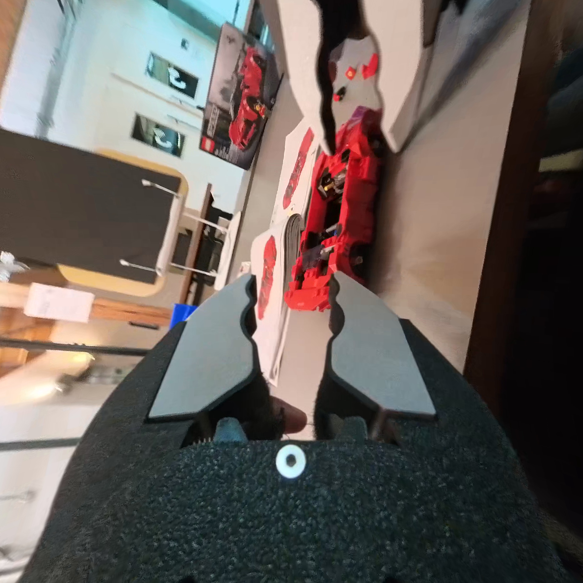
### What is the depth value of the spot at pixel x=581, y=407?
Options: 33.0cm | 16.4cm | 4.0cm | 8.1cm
8.1cm

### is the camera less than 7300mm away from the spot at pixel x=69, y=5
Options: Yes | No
Yes

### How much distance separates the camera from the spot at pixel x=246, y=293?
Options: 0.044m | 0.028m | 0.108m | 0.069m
0.108m

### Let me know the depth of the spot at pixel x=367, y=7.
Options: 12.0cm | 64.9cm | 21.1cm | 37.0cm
12.0cm

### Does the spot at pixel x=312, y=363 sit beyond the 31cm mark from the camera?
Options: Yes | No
No

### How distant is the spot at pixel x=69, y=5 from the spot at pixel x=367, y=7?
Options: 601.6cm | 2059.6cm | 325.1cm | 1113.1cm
601.6cm

